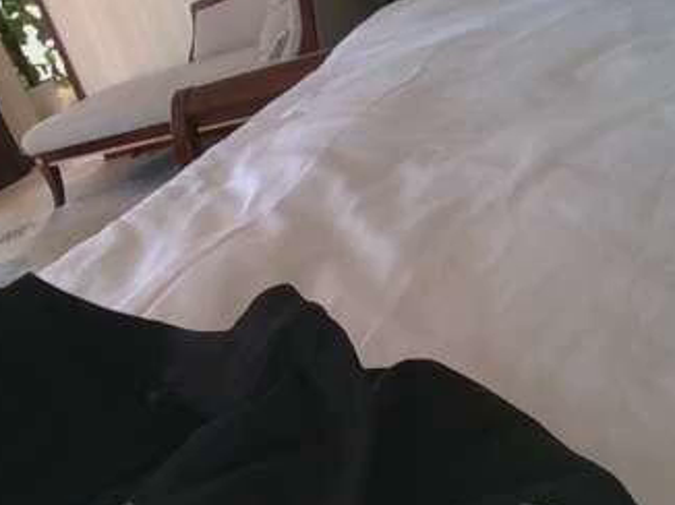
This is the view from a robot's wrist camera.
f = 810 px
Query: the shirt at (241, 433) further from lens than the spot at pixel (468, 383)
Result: No.
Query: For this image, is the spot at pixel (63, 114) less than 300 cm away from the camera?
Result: No.
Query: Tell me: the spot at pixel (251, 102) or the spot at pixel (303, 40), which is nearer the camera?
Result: The spot at pixel (251, 102).
